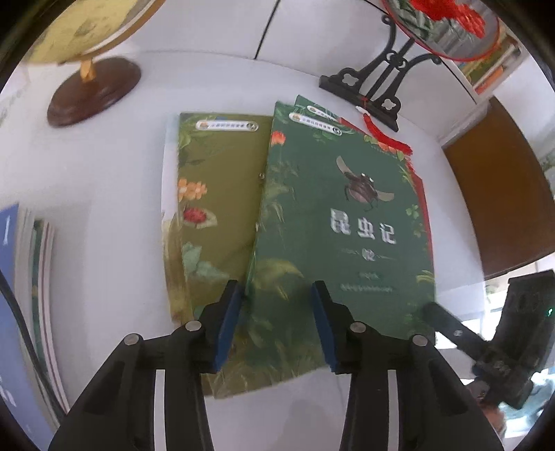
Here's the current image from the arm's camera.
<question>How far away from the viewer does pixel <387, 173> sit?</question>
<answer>About 0.200m.</answer>
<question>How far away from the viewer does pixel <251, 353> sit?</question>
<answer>About 0.107m.</answer>
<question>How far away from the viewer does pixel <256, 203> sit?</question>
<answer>About 0.147m.</answer>
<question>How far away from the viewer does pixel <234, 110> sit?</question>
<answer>About 0.192m.</answer>
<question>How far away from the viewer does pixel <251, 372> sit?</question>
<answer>About 0.103m.</answer>
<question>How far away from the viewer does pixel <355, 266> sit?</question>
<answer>About 0.142m.</answer>
